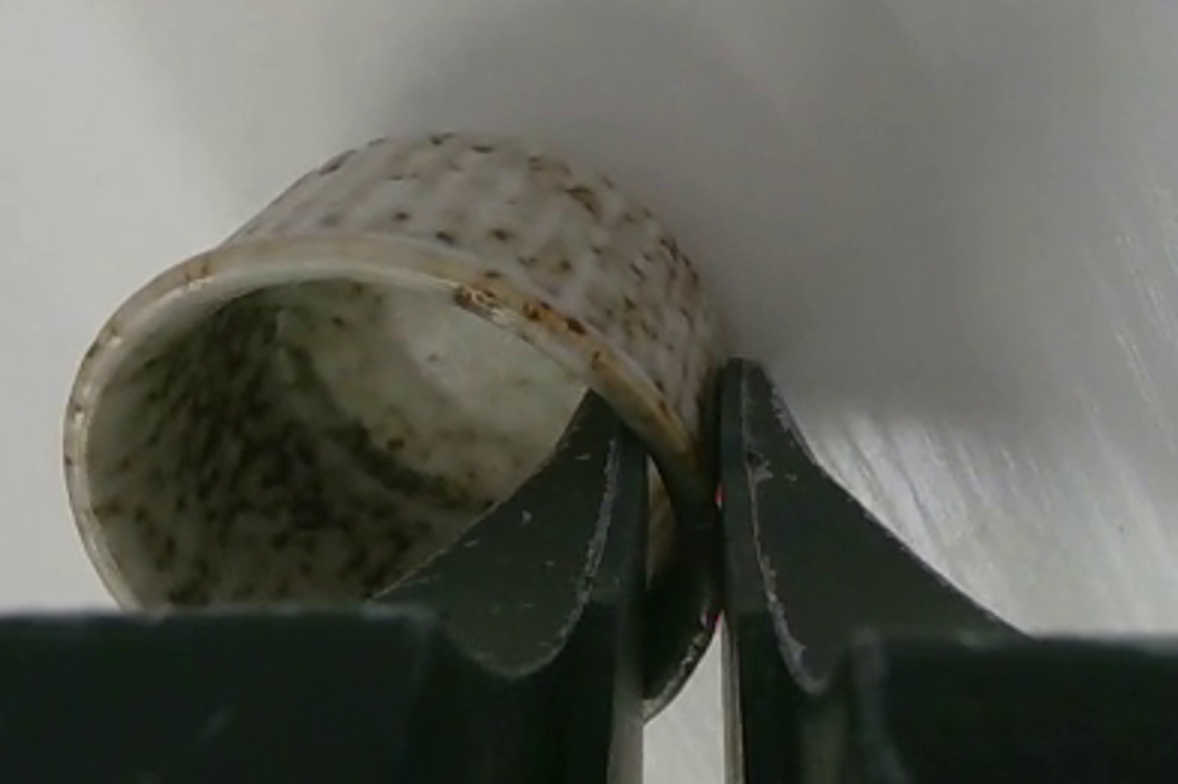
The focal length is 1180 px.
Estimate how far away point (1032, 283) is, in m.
0.135
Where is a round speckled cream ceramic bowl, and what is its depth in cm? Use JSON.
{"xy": [344, 379], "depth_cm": 16.0}
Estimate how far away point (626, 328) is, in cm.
12.3
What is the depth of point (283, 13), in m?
0.170
